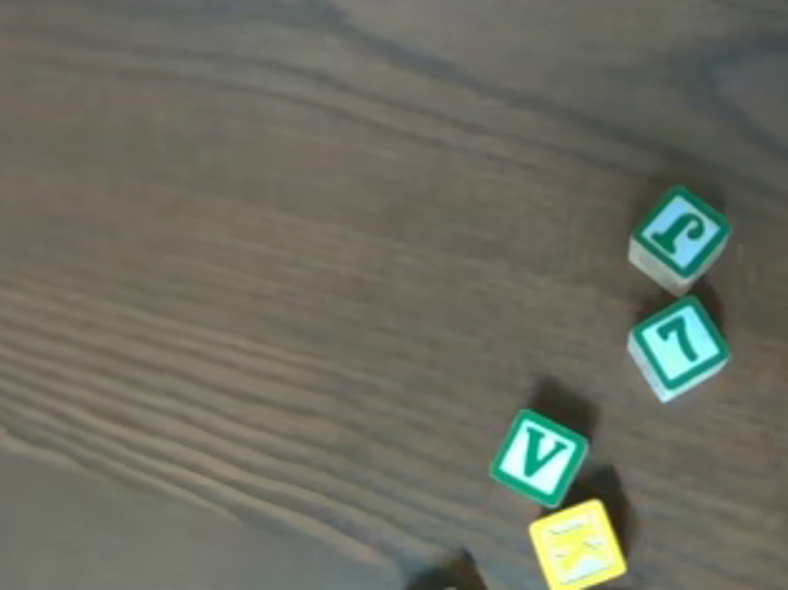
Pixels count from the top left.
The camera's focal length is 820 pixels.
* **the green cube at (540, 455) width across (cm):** 3.0
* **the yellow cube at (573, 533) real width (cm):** 3.0
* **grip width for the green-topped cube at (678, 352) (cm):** 3.3
